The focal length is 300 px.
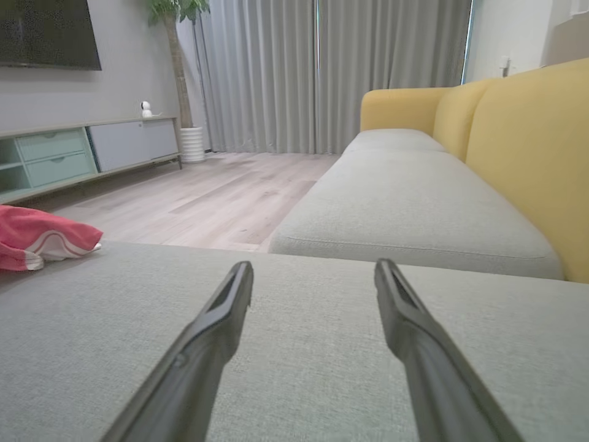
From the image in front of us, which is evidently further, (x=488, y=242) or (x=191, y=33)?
(x=191, y=33)

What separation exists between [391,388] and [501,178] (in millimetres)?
913

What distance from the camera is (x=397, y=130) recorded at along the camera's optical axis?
2.398 metres

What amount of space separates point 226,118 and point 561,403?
426.3 centimetres

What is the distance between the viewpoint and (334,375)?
220 mm

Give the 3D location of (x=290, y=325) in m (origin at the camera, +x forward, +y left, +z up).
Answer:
(0.277, 0.004, -0.098)

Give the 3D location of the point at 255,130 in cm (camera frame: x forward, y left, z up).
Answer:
(398.9, 49.2, 114.9)

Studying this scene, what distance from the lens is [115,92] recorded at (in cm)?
280.3

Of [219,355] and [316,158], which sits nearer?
[219,355]

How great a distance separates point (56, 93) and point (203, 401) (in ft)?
9.885

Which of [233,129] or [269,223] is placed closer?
[269,223]

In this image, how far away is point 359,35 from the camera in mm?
3297

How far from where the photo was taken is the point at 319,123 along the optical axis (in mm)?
3721

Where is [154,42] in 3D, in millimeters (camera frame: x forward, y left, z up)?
(3196, 1403, 1785)

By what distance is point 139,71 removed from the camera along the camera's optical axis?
303.6 cm

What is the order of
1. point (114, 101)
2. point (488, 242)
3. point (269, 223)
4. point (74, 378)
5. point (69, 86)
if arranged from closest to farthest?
point (74, 378) → point (488, 242) → point (269, 223) → point (69, 86) → point (114, 101)

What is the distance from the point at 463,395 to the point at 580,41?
163.0cm

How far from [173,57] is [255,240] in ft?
8.877

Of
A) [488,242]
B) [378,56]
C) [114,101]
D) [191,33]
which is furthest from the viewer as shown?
[191,33]

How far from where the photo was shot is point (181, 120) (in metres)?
3.429

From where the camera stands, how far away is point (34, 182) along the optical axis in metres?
1.876

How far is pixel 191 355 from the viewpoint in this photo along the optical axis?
70 millimetres

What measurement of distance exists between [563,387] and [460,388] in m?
0.237
